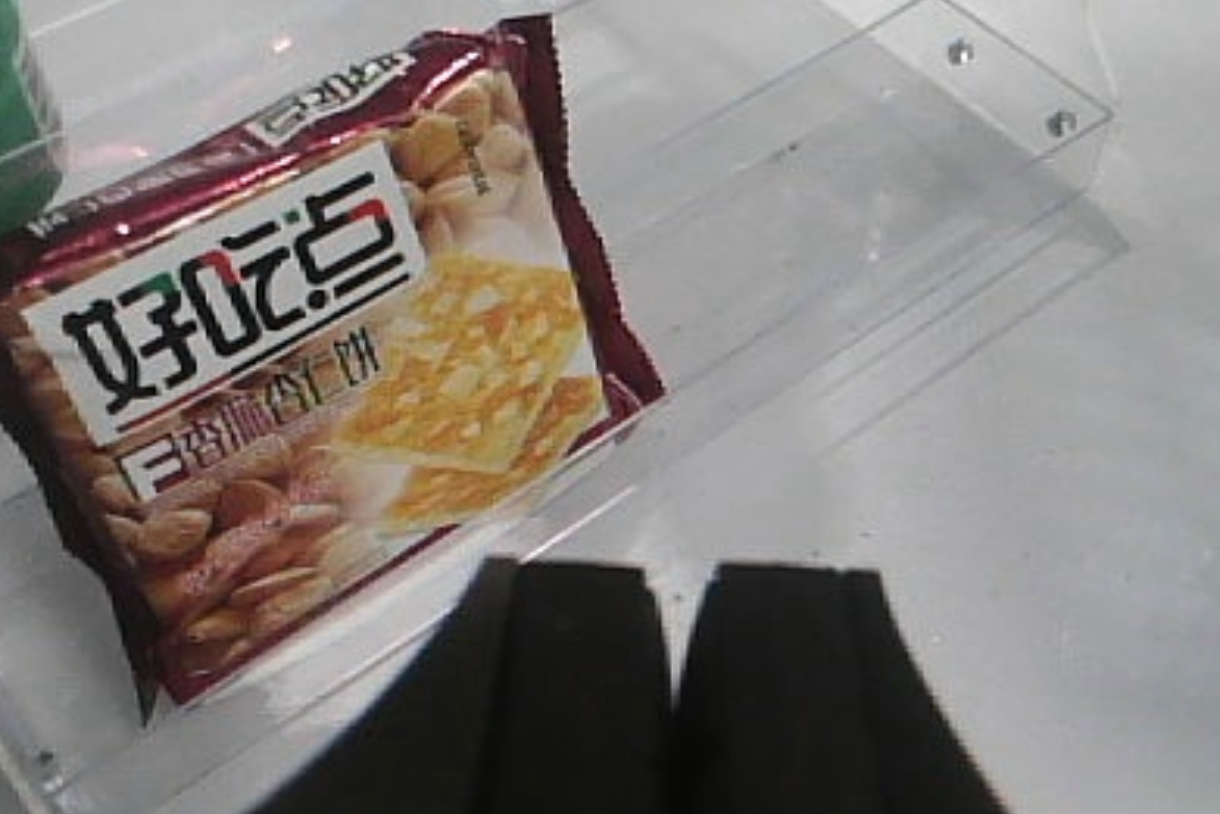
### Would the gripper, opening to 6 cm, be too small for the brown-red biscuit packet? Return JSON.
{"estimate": true}

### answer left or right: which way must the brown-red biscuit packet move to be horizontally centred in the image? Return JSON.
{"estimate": "right"}

